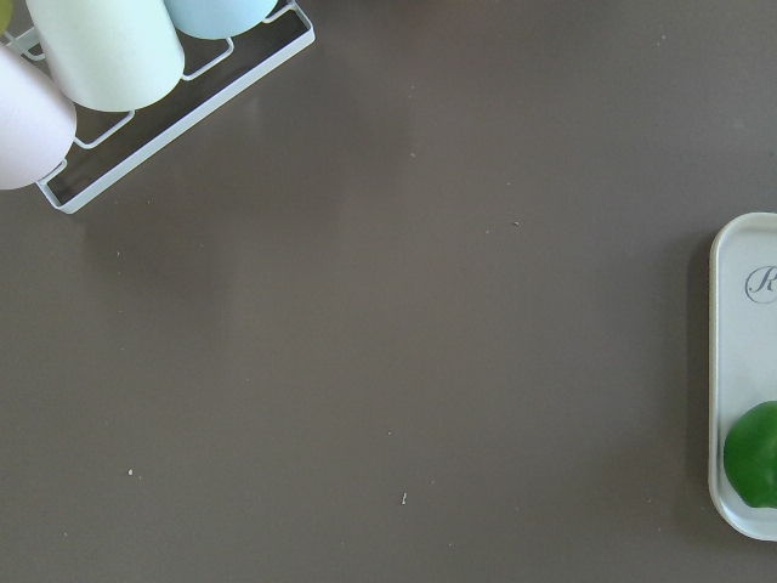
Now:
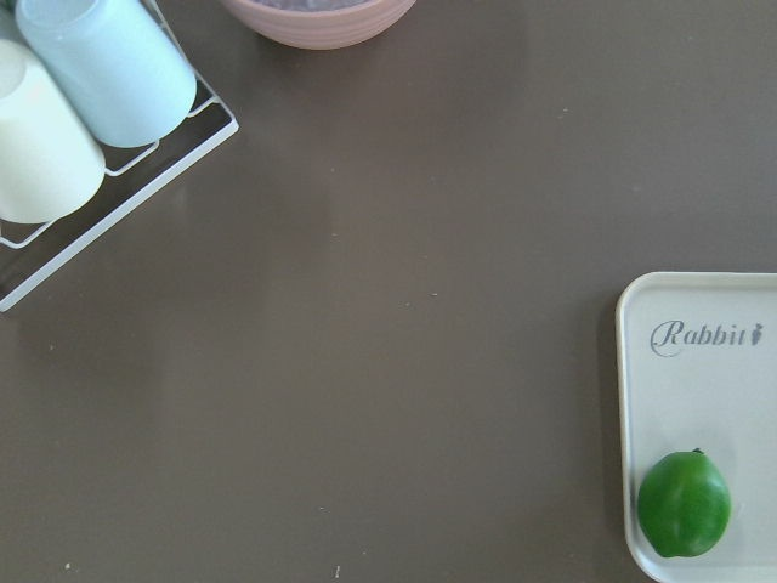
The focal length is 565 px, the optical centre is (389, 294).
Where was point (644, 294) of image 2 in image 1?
[741, 236]
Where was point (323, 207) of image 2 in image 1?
[402, 125]
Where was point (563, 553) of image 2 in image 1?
[639, 499]
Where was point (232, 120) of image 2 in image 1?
[308, 30]
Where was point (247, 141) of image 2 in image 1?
[323, 54]
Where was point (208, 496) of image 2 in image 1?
[271, 415]
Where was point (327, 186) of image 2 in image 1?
[407, 103]
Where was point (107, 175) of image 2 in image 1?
[181, 77]
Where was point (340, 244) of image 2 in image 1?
[418, 165]
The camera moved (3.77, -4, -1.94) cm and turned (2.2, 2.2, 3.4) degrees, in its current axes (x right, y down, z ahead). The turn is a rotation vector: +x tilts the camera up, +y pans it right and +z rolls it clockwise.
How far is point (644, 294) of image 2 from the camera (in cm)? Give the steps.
In image 1: (741, 236)
Lens distortion: small
Without the rotation = (741, 236) rotated by (-2.2, -2.2, -3.4) degrees = (707, 239)
Disparity in x = 707 - 644 = 63 px
Pixels from centre = 707 - 389 = 318 px
Depth = (focal length · move right - pixels from centre · move ahead) / disparity = (565 · 3.77 - 318 · (-1.94)) / 63 = (2130.05 - (-616.92)) / 63 = 2746.97 / 63 = 43.6 cm
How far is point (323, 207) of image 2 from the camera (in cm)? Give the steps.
In image 1: (402, 125)
Lens distortion: small
Without the rotation = (402, 125) rotated by (-2.2, -2.2, -3.4) degrees = (371, 149)
Disparity in y = 149 - 207 = -58 px
Pixels from centre = 149 - 294 = -145 px
Depth = (focal length · move down - pixels from centre · move ahead) / disparity = (565 · (-4) - (-145) · (-1.94)) / (-58) = (-2260 - 281.3) / (-58) = -2541.3 / (-58) = 43.8 cm
